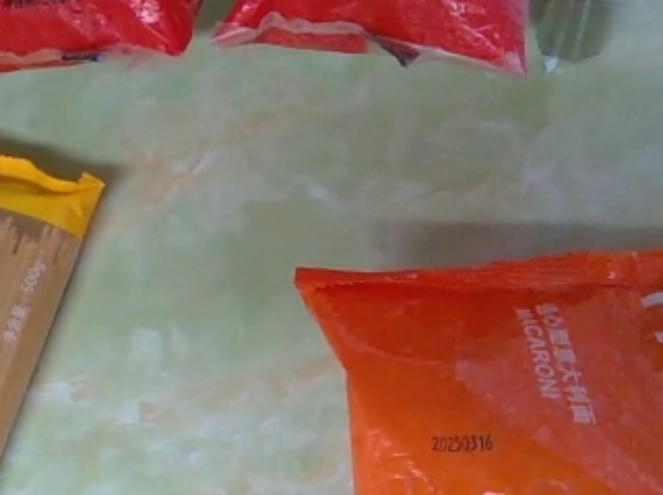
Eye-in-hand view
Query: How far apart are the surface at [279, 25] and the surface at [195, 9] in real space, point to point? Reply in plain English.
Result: approx 2.9cm
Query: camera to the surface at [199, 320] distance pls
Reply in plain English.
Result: The camera is 30.2cm from the surface at [199, 320].
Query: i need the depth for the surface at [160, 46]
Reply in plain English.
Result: About 23.5cm.
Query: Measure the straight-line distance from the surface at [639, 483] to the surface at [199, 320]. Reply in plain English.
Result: Roughly 16.4cm.
